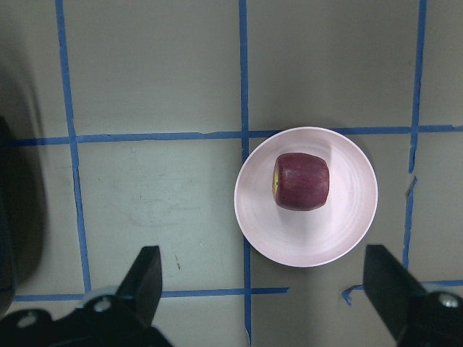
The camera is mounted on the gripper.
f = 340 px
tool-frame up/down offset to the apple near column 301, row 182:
down: 2.4 centimetres
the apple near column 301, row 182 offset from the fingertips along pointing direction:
24.7 centimetres
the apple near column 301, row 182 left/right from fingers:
right: 5.9 centimetres
